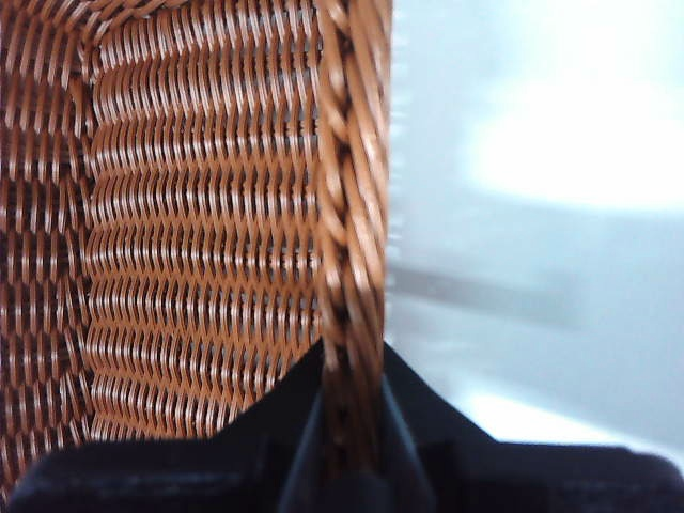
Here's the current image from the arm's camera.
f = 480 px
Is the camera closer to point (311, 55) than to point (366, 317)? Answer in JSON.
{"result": false}
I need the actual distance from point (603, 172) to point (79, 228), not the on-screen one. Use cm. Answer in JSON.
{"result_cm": 22.3}
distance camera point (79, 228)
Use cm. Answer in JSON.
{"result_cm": 22.9}
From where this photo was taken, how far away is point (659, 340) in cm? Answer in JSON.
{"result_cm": 15.6}
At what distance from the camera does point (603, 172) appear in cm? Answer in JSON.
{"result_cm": 16.0}
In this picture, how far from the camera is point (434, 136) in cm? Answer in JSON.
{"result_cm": 18.0}
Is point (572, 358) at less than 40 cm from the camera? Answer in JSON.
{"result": true}
